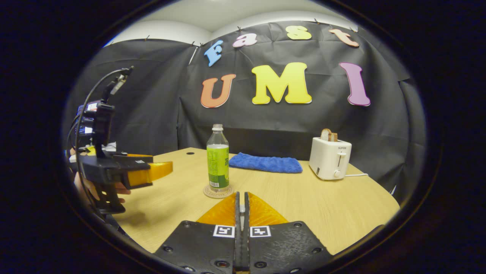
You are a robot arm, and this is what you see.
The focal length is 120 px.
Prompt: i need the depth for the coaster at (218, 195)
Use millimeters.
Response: About 305 millimeters from the camera.

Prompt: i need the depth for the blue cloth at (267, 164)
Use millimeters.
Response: About 552 millimeters from the camera.

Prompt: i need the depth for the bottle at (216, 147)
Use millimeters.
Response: About 293 millimeters from the camera.

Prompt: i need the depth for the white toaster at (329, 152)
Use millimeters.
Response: About 354 millimeters from the camera.

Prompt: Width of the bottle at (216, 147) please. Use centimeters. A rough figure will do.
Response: The bottle at (216, 147): about 5 centimeters.

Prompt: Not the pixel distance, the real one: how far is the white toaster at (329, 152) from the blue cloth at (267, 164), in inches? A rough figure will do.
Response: My estimate is 11 inches.

